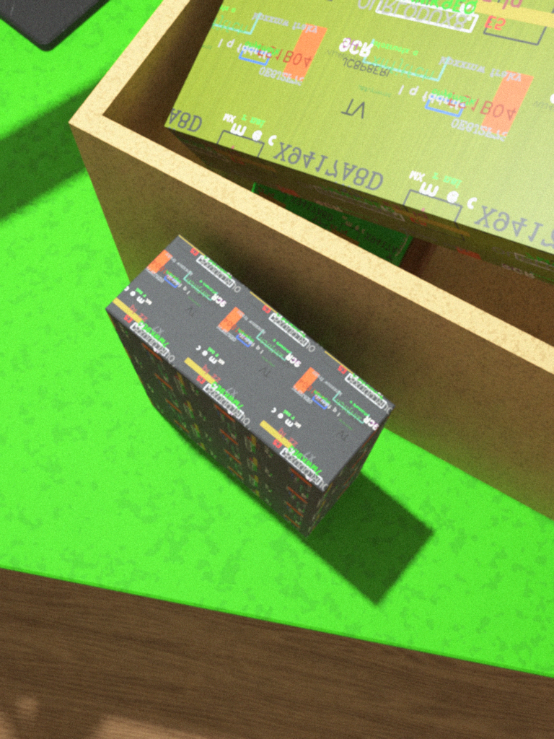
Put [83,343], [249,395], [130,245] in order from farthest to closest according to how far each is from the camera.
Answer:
[83,343], [130,245], [249,395]

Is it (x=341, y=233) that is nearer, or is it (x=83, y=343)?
(x=341, y=233)

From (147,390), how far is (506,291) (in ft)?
0.970

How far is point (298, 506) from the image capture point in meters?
0.501

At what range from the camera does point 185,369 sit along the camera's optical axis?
0.428 metres

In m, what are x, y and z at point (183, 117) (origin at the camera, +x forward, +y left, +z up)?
(0.465, 0.054, 0.145)

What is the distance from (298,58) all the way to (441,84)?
84 millimetres

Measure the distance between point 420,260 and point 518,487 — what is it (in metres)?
0.175

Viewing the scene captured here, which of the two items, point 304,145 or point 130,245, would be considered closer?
point 304,145

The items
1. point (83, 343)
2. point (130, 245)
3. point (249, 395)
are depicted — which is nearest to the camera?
point (249, 395)

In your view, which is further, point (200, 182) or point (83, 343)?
point (83, 343)

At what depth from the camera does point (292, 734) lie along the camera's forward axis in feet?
3.891

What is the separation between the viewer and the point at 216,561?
58.1 cm

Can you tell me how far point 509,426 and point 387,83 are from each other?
21.0cm

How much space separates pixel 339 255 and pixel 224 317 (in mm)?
71

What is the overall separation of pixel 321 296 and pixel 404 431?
17.3cm

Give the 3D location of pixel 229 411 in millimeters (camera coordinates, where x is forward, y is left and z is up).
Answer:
(421, 25, -22)

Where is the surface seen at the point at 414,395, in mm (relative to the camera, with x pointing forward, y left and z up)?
(522, -89, -17)

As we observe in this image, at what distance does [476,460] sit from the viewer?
56.6cm

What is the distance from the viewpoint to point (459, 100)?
401mm

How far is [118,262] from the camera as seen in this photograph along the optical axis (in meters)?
0.656

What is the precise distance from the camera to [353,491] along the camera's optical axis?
1.963 ft

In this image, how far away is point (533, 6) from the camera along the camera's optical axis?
15.60 inches
